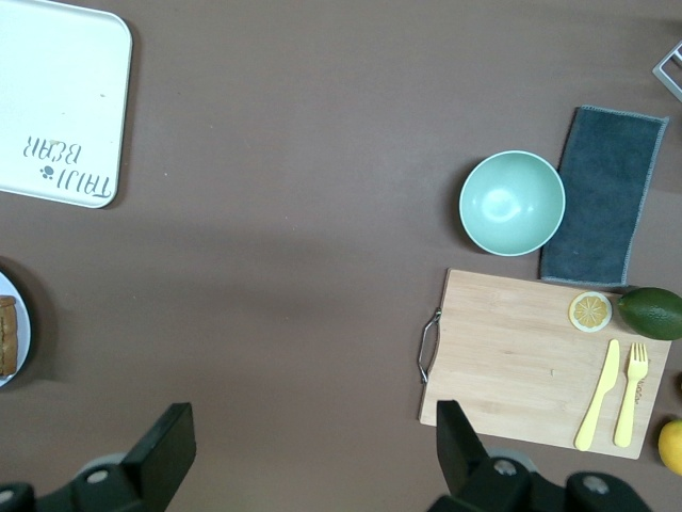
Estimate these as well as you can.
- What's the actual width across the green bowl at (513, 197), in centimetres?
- 13.0 centimetres
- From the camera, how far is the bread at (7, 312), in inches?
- 22.9 inches
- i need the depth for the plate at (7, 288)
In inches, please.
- 23.2 inches
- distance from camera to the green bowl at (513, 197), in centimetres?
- 56.4 centimetres
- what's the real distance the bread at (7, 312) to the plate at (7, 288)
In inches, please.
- 1.3 inches
